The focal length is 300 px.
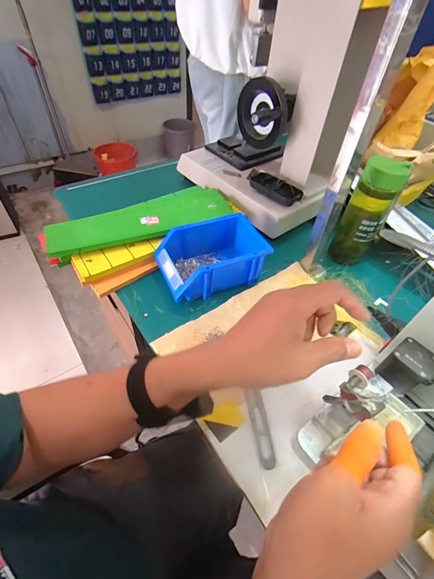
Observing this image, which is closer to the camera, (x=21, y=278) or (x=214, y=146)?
(x=214, y=146)

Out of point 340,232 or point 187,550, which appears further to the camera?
point 340,232

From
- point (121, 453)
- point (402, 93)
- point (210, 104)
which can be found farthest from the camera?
point (210, 104)

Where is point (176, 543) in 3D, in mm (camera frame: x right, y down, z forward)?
(-56, 354, 411)

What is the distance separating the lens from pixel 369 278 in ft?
1.88

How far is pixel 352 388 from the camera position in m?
0.28

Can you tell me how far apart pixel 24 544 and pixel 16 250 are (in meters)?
1.91

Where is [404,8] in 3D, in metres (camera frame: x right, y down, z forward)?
(0.186, -0.279, 0.294)

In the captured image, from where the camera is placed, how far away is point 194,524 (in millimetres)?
426

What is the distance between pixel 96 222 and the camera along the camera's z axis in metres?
0.57

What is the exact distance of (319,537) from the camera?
0.19m

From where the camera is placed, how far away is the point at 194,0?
918 millimetres

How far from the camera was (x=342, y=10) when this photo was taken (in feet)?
1.45

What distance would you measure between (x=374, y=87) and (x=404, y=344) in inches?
12.08

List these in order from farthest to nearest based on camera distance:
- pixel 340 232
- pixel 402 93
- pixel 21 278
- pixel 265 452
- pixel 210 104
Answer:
1. pixel 21 278
2. pixel 210 104
3. pixel 402 93
4. pixel 340 232
5. pixel 265 452

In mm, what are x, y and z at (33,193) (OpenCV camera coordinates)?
(-1502, -788, 2415)

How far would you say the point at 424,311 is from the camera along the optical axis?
345mm

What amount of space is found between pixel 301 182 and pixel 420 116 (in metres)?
0.30

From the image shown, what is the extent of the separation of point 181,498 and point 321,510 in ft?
1.10

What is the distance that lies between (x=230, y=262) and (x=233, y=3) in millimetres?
851

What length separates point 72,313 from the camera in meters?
1.42

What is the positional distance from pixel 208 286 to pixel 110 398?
0.843 ft
